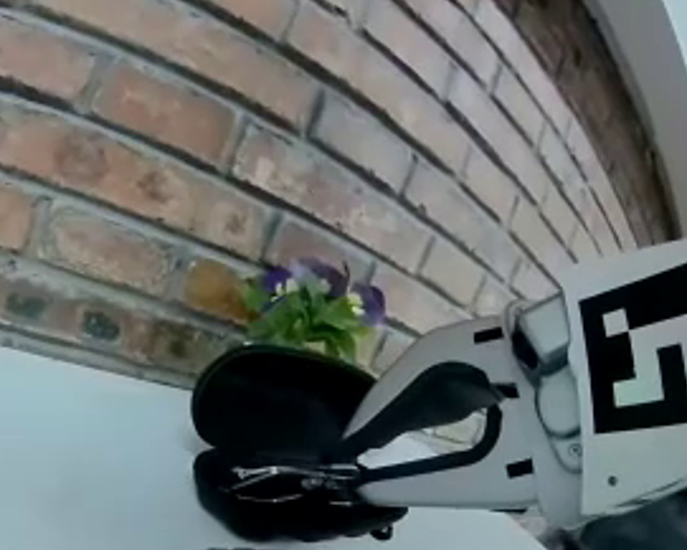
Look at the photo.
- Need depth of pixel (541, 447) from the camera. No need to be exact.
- 6 inches
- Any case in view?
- yes
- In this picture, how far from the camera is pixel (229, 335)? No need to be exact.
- 13 inches
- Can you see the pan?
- no
